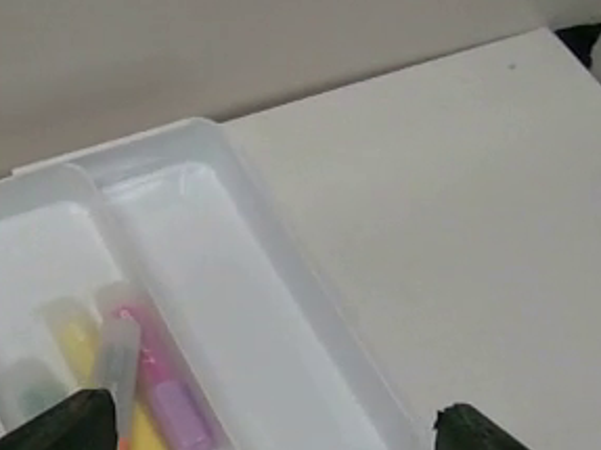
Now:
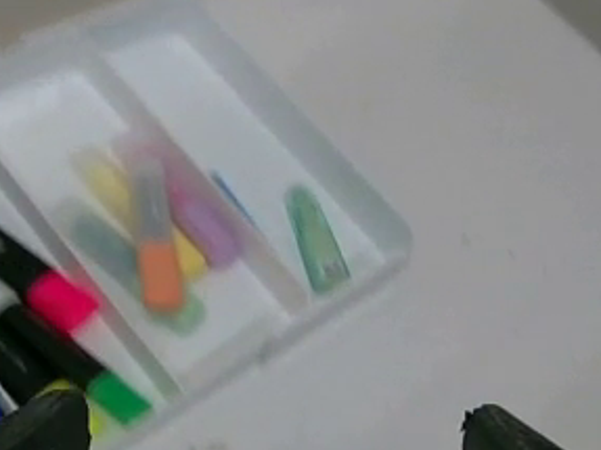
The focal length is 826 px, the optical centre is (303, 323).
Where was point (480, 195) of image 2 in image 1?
[534, 393]
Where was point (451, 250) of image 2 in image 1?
out of view
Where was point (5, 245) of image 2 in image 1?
out of view
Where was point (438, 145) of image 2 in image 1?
[493, 323]
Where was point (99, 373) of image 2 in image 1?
out of view
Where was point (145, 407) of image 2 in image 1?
out of view
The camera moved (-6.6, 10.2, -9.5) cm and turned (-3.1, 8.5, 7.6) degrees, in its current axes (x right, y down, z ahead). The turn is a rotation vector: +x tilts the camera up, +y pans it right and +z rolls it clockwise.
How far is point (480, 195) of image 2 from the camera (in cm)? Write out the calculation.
In image 1: (534, 393)
Lens distortion: small
With the camera's turn undone = (534, 393) rotated by (3.1, -8.5, -7.6) degrees = (410, 325)
Shift in y = 325 - 195 = 130 px
Pixels from centre = 325 - 323 = 2 px
Depth = (focal length × move down - pixels from centre × move ahead) / shift = (826 × 10.2 - 2 × (-9.5)) / 130 = (8425.2 - (-19)) / 130 = 8444.2 / 130 = 65.0 cm
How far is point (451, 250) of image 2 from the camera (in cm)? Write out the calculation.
In image 1: out of view, so can't triangulate
Depth by eye ≈ 61.0 cm
